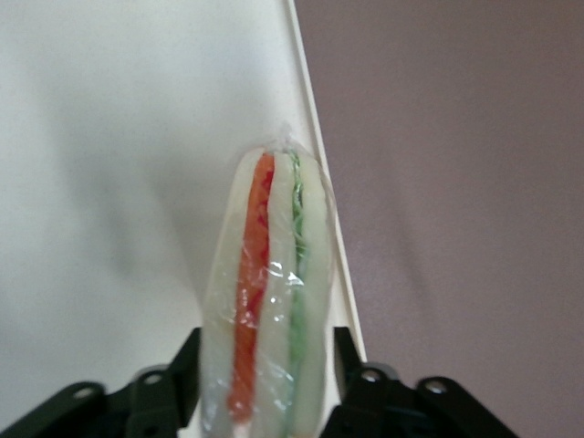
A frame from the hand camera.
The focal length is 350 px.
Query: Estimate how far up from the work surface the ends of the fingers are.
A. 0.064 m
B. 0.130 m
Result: A.
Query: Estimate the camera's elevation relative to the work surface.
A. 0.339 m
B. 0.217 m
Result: B.
